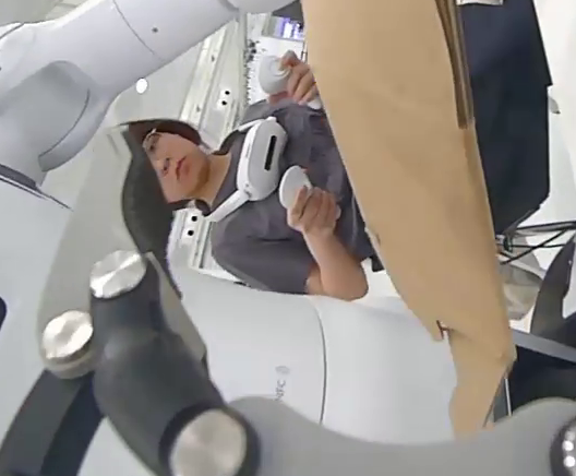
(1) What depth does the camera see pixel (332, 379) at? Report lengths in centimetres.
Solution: Roughly 51.1 centimetres from the viewpoint.
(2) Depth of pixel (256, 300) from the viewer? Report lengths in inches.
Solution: Roughly 21.3 inches from the viewpoint.
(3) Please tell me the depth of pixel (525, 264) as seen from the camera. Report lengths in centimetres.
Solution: I'd estimate 100.9 centimetres.
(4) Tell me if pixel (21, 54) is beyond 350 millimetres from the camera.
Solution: Yes.
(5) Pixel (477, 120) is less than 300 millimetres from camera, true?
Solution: No.
